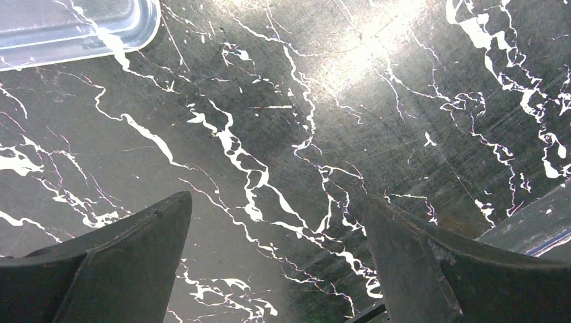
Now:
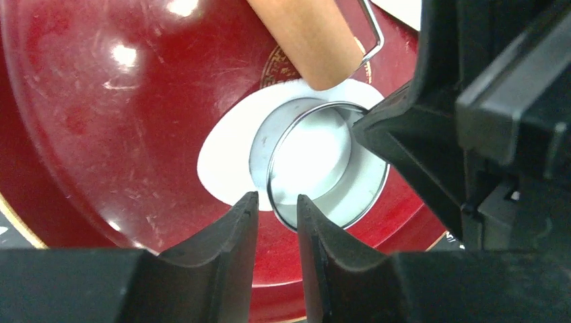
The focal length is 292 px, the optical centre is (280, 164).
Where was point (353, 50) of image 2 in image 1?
out of view
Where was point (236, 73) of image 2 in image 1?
out of view
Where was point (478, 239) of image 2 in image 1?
moved
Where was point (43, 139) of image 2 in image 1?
out of view
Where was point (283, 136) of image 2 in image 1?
out of view
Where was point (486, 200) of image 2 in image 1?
moved
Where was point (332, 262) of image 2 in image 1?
on the gripper
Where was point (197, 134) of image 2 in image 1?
out of view
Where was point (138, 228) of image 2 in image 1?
out of view
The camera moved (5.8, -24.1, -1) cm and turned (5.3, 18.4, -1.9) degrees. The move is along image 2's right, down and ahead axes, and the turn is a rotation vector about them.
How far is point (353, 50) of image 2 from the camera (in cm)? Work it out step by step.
Same point in image 1: out of view, so can't triangulate
Depth ≈ 13.3 cm
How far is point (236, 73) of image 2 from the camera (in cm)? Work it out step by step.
Same point in image 1: out of view, so can't triangulate
Depth ≈ 14.7 cm
